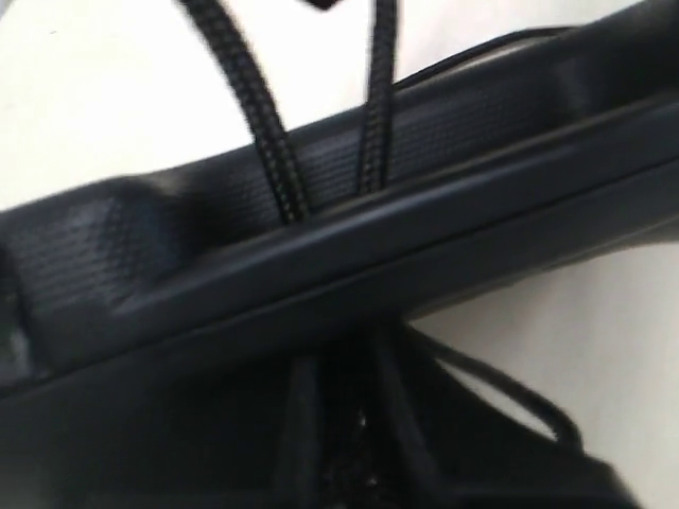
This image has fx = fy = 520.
Input: distance from camera to the spot at pixel 667,385 (cm)? A rough figure will do.
Output: 26 cm
Input: Check whether the distance from the camera to the spot at pixel 35,49 is below 60 cm.
Output: yes
Input: From this vantage point, how far off is the spot at pixel 502,395 (cm)? A rough figure will do.
Output: 27 cm
Input: Distance of the spot at pixel 574,314 from the lens (cm)? A rough figure will do.
Output: 28 cm
